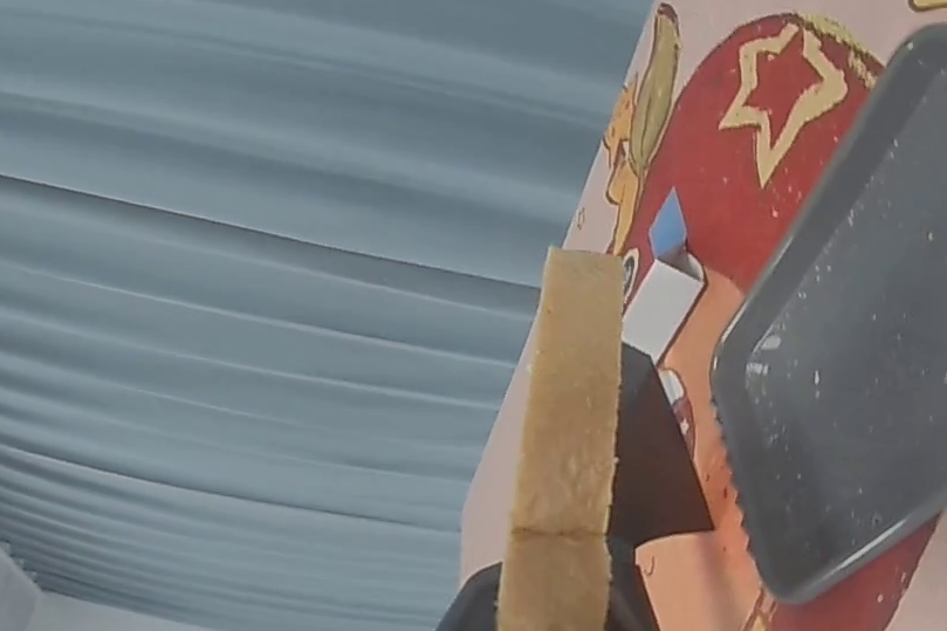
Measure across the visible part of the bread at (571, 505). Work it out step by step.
Actual span ≈ 1.3 cm
Edges: (511, 499), (610, 509)
Span in pixels = √((610 - 511)² + (509 - 499)²) = 100 px
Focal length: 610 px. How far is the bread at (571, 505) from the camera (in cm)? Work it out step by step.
Distance = focal length · actual span / span in pixels = 610 · 1.3 / 100 = 7.9 cm
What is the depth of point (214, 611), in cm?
267.8
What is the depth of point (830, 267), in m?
0.189
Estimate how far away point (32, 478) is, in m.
1.820
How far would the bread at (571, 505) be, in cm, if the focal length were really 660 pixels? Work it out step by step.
Distance = focal length · actual span / span in pixels = 660 · 1.3 / 100 = 8.6 cm
